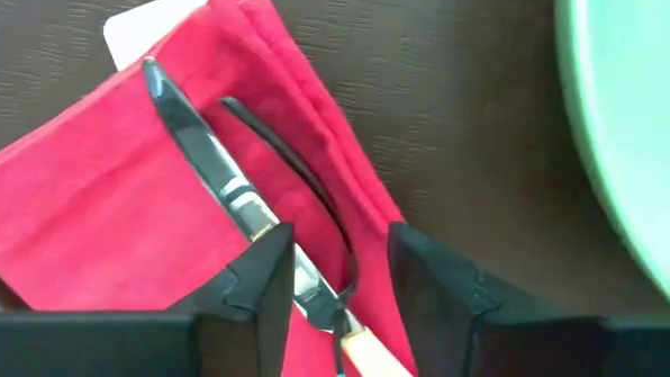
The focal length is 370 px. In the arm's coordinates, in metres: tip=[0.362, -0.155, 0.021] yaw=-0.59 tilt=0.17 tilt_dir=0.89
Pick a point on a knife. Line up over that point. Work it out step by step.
Knife: pixel (226, 181)
Where the gripper would land: (344, 235)
Offset right in the picture ≈ -0.036 m
Offset up in the picture ≈ 0.018 m
Picture right, in the arm's axes = (cos(yaw), sin(yaw)) = (cos(-0.59), sin(-0.59)) = (0.831, -0.556)
Picture up, in the arm's axes = (-sin(yaw), cos(yaw)) = (0.556, 0.831)
Move = offset right × picture right + offset up × picture up = -0.036 × (0.831, -0.556) + 0.018 × (0.556, 0.831) = (-0.020, 0.035) m
New position = tip + move = (0.362, -0.155) + (-0.020, 0.035) = (0.342, -0.120) m
Length of the move = √((-0.020)² + 0.035²) = 0.040 m
Already lined up (within 0.02 m)? 0.040 ≥ 0.02, so no
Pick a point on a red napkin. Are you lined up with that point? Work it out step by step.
Red napkin: pixel (87, 213)
Where the gripper would land: (344, 235)
Offset right in the picture ≈ -0.080 m
Offset up in the picture ≈ 0.008 m
Picture right, in the arm's axes = (cos(yaw), sin(yaw)) = (cos(-0.59), sin(-0.59)) = (0.831, -0.556)
Picture up, in the arm's axes = (-sin(yaw), cos(yaw)) = (0.556, 0.831)
Move = offset right × picture right + offset up × picture up = -0.080 × (0.831, -0.556) + 0.008 × (0.556, 0.831) = (-0.062, 0.051) m
New position = tip + move = (0.362, -0.155) + (-0.062, 0.051) = (0.300, -0.104) m
Length of the move = √((-0.062)² + 0.051²) = 0.080 m
Lined up (within 0.02 m)? 0.080 ≥ 0.02, so no
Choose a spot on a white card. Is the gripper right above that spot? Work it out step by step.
White card: pixel (136, 27)
Where the gripper would land: (344, 235)
Offset right in the picture ≈ -0.067 m
Offset up in the picture ≈ 0.066 m
Picture right, in the arm's axes = (cos(yaw), sin(yaw)) = (cos(-0.59), sin(-0.59)) = (0.831, -0.556)
Picture up, in the arm's axes = (-sin(yaw), cos(yaw)) = (0.556, 0.831)
Move = offset right × picture right + offset up × picture up = -0.067 × (0.831, -0.556) + 0.066 × (0.556, 0.831) = (-0.019, 0.092) m
New position = tip + move = (0.362, -0.155) + (-0.019, 0.092) = (0.343, -0.063) m
Length of the move = √((-0.019)² + 0.092²) = 0.094 m
Lined up (within 0.02 m)? 0.094 ≥ 0.02, so no
